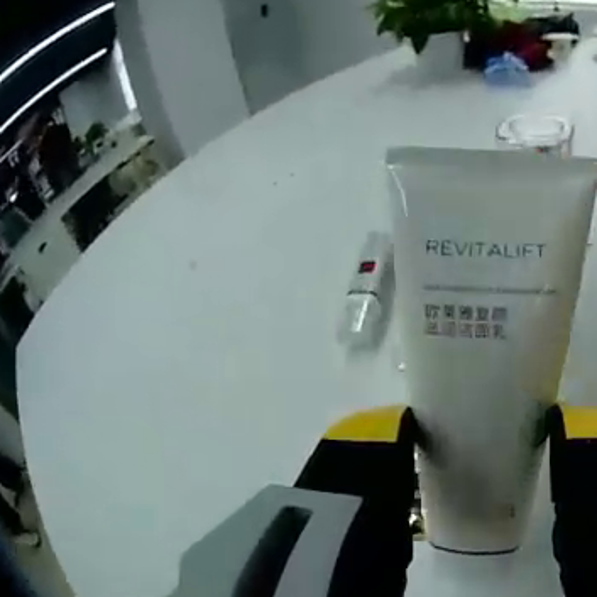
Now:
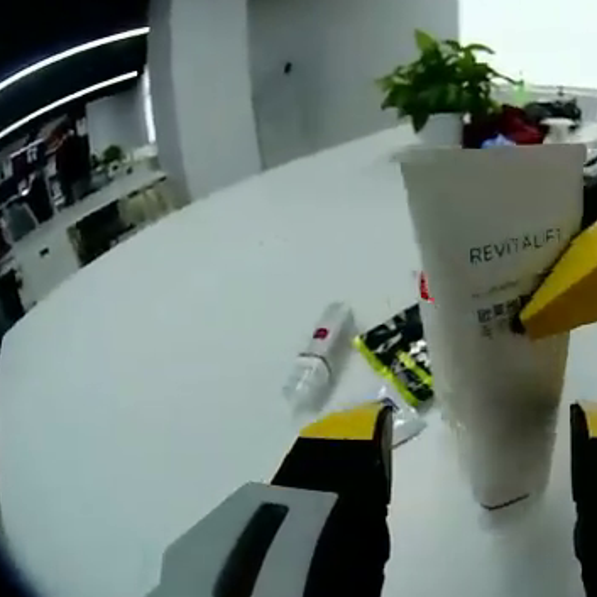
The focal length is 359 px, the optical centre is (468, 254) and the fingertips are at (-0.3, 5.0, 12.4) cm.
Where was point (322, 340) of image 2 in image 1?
[370, 274]
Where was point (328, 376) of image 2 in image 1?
[381, 311]
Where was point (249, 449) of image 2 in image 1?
[300, 404]
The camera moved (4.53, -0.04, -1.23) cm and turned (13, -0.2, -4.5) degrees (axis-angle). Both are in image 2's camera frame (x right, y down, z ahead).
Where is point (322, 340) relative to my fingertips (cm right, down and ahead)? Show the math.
Match in image 1: (370, 274)
Lens distortion: too large to triangulate
Estimated depth ≈ 30.3 cm
Right of the camera ≈ -13.4 cm
Down from the camera ≈ 7.9 cm
Offset = (right, down, depth) - fingertips = (-13.4, 7.9, 30.3) - (-0.3, 5.0, 12.4) = (-13.1, 2.9, 17.9) cm
Is that point where the fingertips would close? no
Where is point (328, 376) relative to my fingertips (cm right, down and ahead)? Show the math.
Match in image 1: (381, 311)
Lens distortion: too large to triangulate
Estimated depth ≈ 29.1 cm
Right of the camera ≈ -12.5 cm
Down from the camera ≈ 10.9 cm
Offset = (right, down, depth) - fingertips = (-12.5, 10.9, 29.1) - (-0.3, 5.0, 12.4) = (-12.2, 5.9, 16.7) cm
Is that point where the fingertips would close? no
